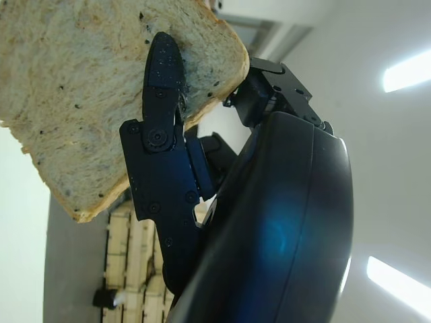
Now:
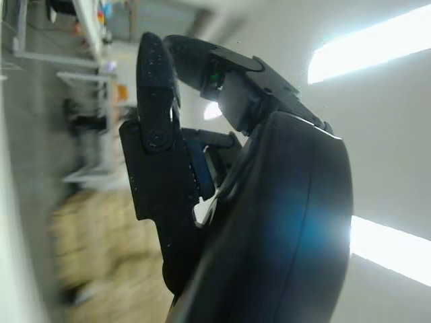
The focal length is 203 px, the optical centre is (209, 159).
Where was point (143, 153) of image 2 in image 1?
on the gripper
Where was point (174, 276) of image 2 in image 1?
on the gripper
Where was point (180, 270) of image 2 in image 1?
on the gripper
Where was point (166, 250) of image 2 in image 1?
on the gripper
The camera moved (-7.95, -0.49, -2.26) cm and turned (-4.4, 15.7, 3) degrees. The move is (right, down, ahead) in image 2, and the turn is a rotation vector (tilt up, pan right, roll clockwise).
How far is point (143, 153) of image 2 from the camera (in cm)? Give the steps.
Same point in image 1: it moves with the camera, so can't triangulate
Depth by eye ~ 7.5 cm
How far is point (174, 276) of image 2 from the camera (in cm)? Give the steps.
Same point in image 1: it moves with the camera, so can't triangulate
Depth by eye ~ 6.8 cm
